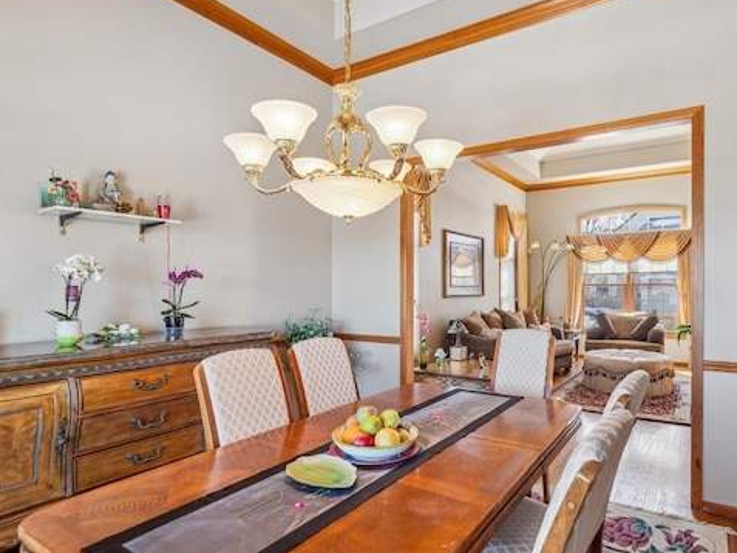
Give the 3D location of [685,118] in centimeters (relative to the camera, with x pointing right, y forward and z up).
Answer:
(195, 268, 98)

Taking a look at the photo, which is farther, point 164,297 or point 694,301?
point 164,297

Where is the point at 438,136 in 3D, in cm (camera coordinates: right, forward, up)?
(58, 378, 114)

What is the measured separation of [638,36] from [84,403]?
372 centimetres

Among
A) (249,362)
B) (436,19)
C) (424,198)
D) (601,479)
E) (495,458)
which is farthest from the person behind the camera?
(424,198)

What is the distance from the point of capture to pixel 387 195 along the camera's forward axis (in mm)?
2048

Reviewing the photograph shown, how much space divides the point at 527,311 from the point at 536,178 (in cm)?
246

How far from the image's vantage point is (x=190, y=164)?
3271mm

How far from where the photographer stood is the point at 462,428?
1872 millimetres

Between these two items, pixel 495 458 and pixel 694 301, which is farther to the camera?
pixel 694 301

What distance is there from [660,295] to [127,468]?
824 cm

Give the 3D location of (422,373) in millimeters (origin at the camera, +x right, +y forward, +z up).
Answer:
(625, 5135, -1088)

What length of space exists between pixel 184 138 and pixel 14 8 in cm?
97

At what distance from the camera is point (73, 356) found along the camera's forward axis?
215cm

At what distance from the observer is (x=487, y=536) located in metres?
1.16

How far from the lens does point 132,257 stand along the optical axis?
295 cm

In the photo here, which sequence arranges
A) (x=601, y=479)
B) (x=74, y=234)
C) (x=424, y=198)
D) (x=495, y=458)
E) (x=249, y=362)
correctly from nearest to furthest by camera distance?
1. (x=601, y=479)
2. (x=495, y=458)
3. (x=249, y=362)
4. (x=74, y=234)
5. (x=424, y=198)

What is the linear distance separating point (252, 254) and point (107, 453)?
5.70 feet

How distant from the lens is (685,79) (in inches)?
105

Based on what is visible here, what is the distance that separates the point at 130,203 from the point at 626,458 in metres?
3.86

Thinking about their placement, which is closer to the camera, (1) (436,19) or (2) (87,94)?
(2) (87,94)

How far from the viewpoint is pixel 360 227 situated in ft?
13.9

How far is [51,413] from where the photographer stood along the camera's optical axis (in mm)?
2106
